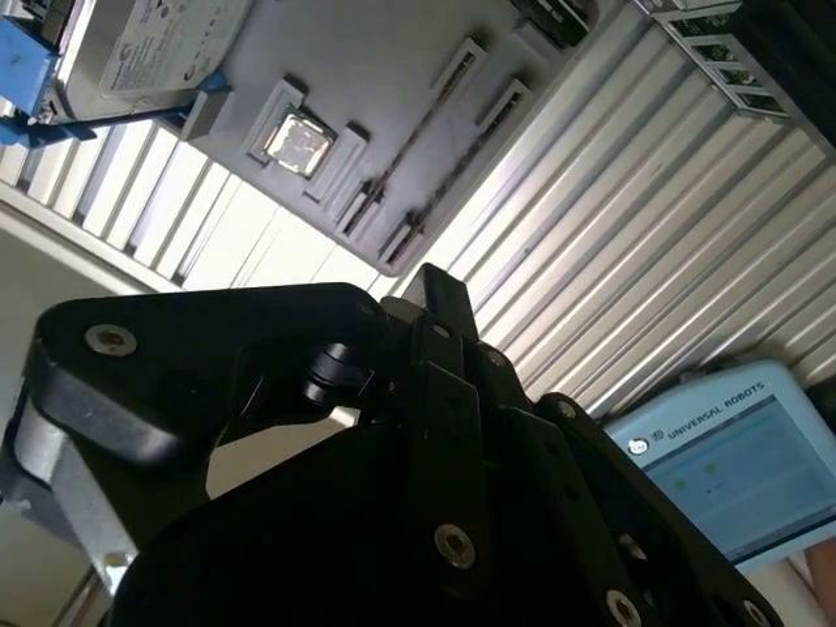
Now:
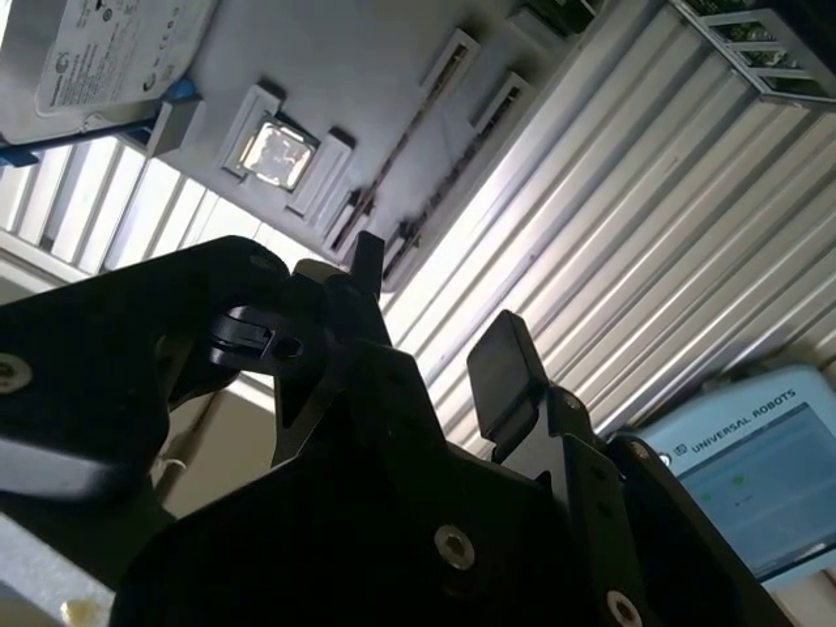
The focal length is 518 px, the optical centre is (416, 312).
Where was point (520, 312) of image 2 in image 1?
[514, 301]
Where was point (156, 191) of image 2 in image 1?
[183, 172]
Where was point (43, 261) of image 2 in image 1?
[74, 234]
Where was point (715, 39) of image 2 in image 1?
[696, 58]
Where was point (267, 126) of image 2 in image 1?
[290, 117]
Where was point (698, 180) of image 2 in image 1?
[680, 185]
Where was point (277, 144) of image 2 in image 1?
[299, 134]
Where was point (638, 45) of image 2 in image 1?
[629, 59]
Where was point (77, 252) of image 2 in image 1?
[106, 227]
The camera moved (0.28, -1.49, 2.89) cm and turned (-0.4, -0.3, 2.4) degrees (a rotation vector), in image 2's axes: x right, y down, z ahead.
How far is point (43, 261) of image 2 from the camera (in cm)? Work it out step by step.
Same point in image 1: (74, 234)
Lens distortion: small
With the camera's turn undone = (74, 234) rotated by (0.4, 0.3, -2.4) degrees = (75, 245)
Parallax in x = 75 - 43 = 32 px
Pixels from centre = 75 - 416 = -341 px
Depth = (focal length * move right - pixels from centre * move ahead) / parallax = (518 * 0.28 - (-341) * 2.89) / 32 = (145.04 - (-985.49)) / 32 = 1130.53 / 32 = 35.3 cm
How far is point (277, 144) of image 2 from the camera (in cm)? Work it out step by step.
Same point in image 1: (299, 134)
Lens distortion: small
With the camera's turn undone = (299, 134) rotated by (0.4, 0.3, -2.4) degrees = (294, 135)
Parallax in x = 294 - 277 = 17 px
Pixels from centre = 294 - 416 = -122 px
Depth = (focal length * move right - pixels from centre * move ahead) / parallax = (518 * 0.28 - (-122) * 2.89) / 17 = (145.04 - (-352.58)) / 17 = 497.62 / 17 = 29.3 cm
